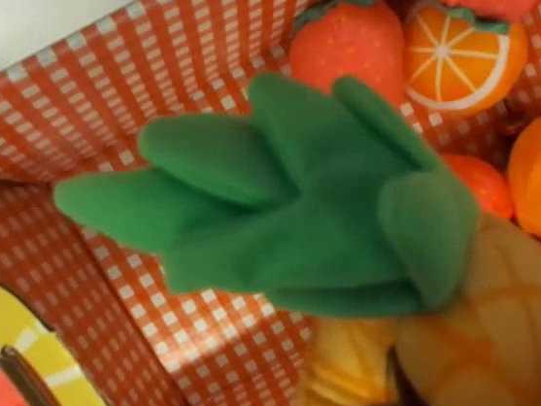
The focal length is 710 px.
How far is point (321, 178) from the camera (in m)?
0.15
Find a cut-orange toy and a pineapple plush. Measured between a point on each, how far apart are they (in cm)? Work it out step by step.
Cut-orange toy: pixel (463, 51), depth ≈ 29.6 cm
Pineapple plush: pixel (295, 202), depth ≈ 14.9 cm
Offset in the image plane ≈ 10.5 cm
Depth offset = 29.6 - 14.9 = 14.7 cm
Straight-line distance = √(offset in the image plane² + depth offset²) = √(10.5² + 14.7²) = 18.1 cm
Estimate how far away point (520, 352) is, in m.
0.14
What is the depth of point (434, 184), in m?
0.15
